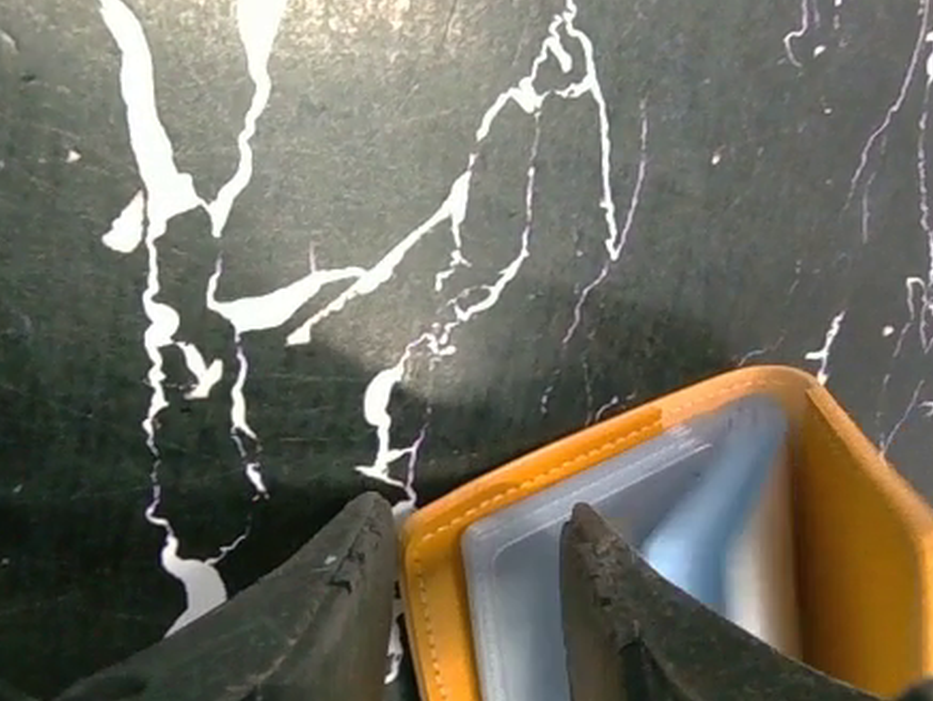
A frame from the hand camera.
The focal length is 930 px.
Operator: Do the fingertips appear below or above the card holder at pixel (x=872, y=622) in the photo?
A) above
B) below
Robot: A) above
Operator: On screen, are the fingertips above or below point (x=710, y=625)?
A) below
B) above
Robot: B) above
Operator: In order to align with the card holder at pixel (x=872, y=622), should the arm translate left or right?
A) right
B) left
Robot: A) right
